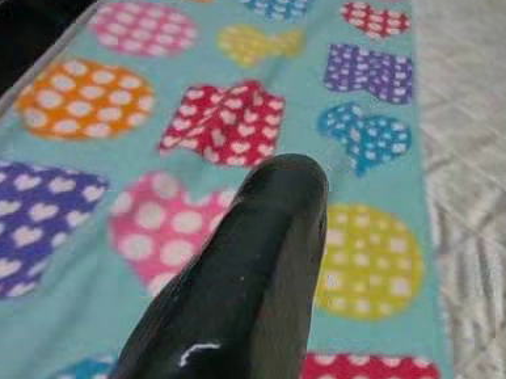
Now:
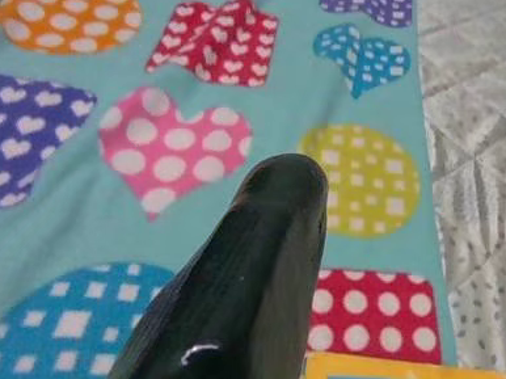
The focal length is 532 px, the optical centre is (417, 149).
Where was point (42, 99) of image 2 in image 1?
[56, 185]
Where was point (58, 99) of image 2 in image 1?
[71, 185]
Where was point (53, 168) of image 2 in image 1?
[63, 256]
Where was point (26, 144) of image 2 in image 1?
[38, 232]
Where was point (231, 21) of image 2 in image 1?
[239, 103]
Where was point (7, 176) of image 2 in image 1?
[17, 265]
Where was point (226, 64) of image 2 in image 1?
[233, 146]
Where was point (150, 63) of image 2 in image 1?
[160, 147]
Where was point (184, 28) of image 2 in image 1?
[194, 111]
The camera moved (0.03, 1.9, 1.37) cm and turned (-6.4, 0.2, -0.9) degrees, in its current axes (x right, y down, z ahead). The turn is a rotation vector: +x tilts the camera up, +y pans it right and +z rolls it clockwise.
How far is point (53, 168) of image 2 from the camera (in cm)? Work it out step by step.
Match in image 1: (63, 256)
Lens distortion: small
Without the rotation = (63, 256) rotated by (6.4, -0.2, 0.9) degrees = (65, 190)
Shift in y = 190 - 168 = 22 px
Pixels from centre = 190 - 149 = 41 px
Depth = (focal length · move down - pixels from centre · move ahead) / shift = (532 · 1.9 - 41 · 1.37) / 22 = (1010.8 - 56.17) / 22 = 954.63 / 22 = 43.4 cm
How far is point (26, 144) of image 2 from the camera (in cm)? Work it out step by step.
Match in image 1: (38, 232)
Lens distortion: small
Without the rotation = (38, 232) rotated by (6.4, -0.2, 0.9) degrees = (38, 166)
Shift in y = 166 - 144 = 22 px
Pixels from centre = 166 - 149 = 17 px
Depth = (focal length · move down - pixels from centre · move ahead) / shift = (532 · 1.9 - 17 · 1.37) / 22 = (1010.8 - 23.29) / 22 = 987.51 / 22 = 44.9 cm
